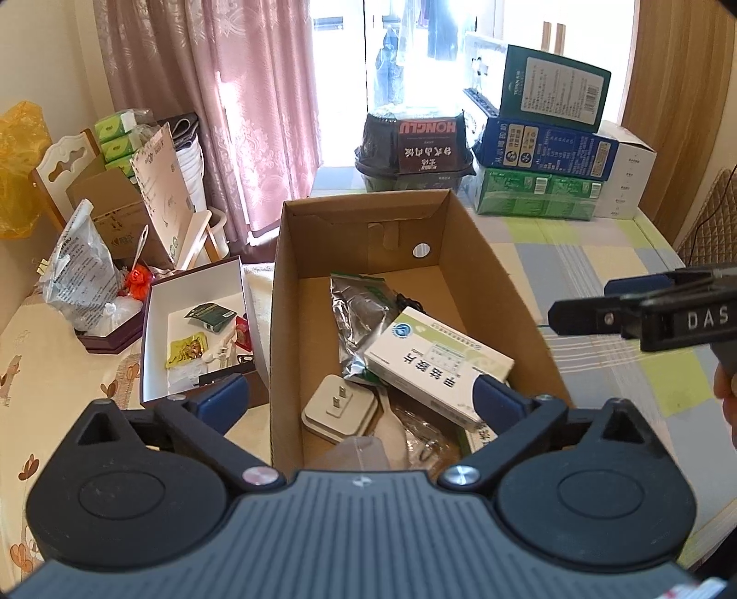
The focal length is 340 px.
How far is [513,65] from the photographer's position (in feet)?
1.263

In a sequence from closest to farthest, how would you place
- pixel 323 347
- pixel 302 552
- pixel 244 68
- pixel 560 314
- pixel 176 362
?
1. pixel 302 552
2. pixel 560 314
3. pixel 323 347
4. pixel 176 362
5. pixel 244 68

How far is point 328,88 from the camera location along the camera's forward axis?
139.1cm

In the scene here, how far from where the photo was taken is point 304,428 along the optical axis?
1.042ft

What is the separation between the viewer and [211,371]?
64.7 centimetres

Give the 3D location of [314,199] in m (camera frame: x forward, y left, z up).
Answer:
(0.386, 0.055, 0.110)

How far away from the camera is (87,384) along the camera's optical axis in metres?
0.636

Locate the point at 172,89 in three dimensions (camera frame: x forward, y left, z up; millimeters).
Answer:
(1179, 858, 930)

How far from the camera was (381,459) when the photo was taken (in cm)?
23.9

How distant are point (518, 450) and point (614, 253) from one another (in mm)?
627

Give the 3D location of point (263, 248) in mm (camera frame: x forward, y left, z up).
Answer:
(1740, 515, 241)

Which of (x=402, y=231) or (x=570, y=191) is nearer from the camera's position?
(x=402, y=231)

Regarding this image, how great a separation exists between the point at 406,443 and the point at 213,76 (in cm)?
149.1

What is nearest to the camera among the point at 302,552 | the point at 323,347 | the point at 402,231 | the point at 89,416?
the point at 302,552

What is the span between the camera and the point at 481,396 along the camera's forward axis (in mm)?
123

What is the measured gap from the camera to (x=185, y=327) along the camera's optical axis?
742mm

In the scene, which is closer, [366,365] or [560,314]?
[560,314]

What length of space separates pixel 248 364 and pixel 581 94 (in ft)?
2.523

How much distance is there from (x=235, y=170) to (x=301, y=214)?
1268mm

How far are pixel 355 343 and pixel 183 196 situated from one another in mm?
1109

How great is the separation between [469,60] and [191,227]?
3.551 feet

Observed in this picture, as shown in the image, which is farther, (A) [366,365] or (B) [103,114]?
(B) [103,114]

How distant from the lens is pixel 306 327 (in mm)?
411
